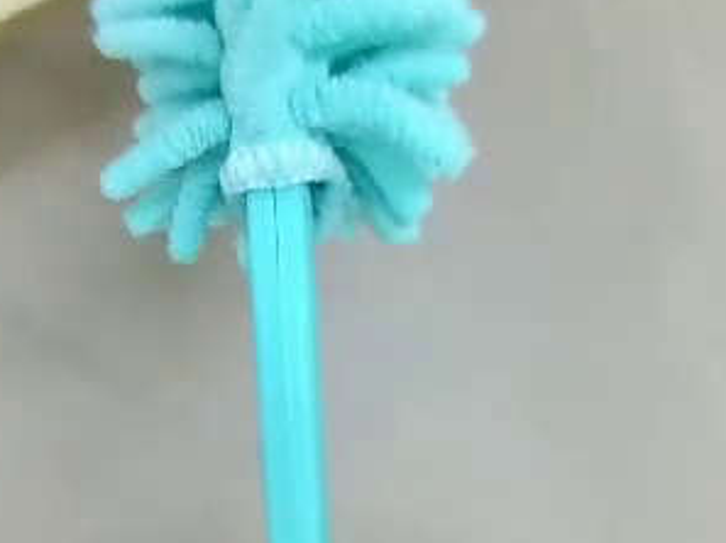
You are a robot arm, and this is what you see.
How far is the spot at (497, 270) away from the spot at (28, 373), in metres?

0.227 m

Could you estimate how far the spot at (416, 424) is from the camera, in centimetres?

40.9 cm

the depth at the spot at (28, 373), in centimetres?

37.4 cm

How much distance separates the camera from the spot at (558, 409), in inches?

16.8 in

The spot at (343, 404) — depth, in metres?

0.403 m

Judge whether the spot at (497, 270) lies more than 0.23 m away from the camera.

yes

